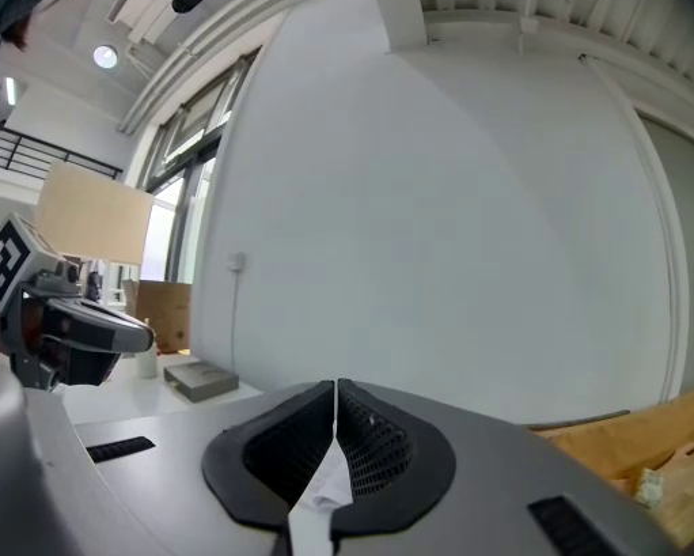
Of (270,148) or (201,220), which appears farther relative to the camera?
(201,220)

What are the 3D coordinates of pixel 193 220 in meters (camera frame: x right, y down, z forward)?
(-1.482, -0.566, 1.659)

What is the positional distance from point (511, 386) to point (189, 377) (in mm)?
1004

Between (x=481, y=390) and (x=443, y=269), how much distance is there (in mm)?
381

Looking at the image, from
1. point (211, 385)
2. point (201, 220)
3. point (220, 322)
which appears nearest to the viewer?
point (211, 385)

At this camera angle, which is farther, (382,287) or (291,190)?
(291,190)

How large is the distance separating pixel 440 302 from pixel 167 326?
1.373 m

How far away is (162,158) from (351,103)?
3.839m

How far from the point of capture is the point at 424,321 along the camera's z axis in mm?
590

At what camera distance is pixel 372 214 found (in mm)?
684

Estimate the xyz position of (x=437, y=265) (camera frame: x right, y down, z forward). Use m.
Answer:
(0.275, -0.037, 0.596)

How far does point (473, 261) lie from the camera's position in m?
0.561

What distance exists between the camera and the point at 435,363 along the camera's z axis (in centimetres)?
56.2

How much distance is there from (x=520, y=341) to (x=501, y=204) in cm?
41.5

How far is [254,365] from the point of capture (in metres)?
0.798

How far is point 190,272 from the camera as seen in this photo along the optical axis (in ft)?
5.142

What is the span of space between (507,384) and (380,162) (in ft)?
2.740

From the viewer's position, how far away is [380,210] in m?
0.676

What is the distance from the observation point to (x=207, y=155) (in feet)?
5.580

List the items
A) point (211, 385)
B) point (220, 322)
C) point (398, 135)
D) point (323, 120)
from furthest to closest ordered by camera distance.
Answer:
point (220, 322), point (323, 120), point (398, 135), point (211, 385)

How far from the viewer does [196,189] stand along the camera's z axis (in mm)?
1730

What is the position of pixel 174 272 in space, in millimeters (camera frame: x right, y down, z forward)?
(-1622, -60, 1570)

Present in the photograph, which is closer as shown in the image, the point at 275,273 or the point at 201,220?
the point at 275,273
